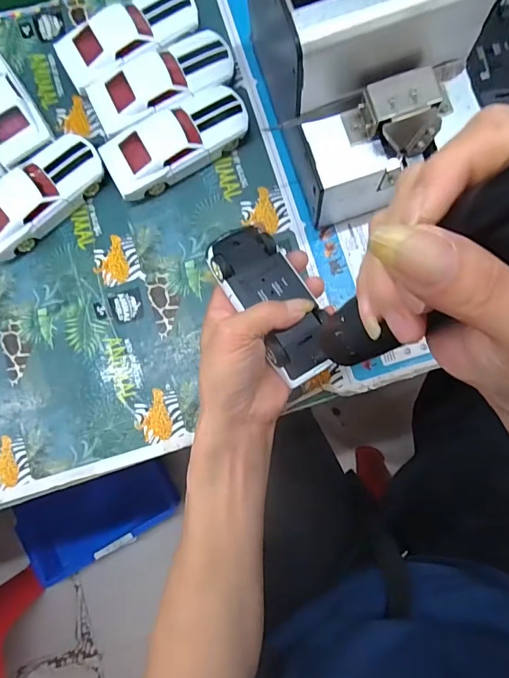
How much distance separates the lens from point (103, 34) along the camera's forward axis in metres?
0.373

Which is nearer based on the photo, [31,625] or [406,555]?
[406,555]

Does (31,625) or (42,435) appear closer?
(42,435)

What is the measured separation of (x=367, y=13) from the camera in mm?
242

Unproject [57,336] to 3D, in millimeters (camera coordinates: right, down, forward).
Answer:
(-177, -2, 384)

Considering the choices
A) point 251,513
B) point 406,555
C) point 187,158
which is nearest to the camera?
point 251,513

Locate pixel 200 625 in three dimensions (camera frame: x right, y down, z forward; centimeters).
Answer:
(-3.8, 20.6, 30.7)

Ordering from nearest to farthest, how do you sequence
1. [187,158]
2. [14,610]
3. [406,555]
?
1. [187,158]
2. [406,555]
3. [14,610]

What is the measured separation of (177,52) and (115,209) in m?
0.147

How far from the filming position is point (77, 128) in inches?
15.94

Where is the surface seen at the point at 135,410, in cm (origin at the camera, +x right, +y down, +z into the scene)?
(-10.3, 6.2, 37.3)

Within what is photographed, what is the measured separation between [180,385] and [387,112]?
259mm

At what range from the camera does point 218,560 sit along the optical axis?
1.025 feet

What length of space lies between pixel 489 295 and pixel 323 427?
1.002 metres

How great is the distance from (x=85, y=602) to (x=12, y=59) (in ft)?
3.875

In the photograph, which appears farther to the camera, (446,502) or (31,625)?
(31,625)

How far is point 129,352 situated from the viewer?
1.247 ft

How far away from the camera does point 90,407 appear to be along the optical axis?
0.378m

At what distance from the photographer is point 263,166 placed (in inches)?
15.31

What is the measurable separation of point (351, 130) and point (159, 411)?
0.267 m

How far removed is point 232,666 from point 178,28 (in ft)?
1.724

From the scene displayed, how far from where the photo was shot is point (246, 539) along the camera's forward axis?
0.319 metres

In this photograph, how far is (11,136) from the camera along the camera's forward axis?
0.378m
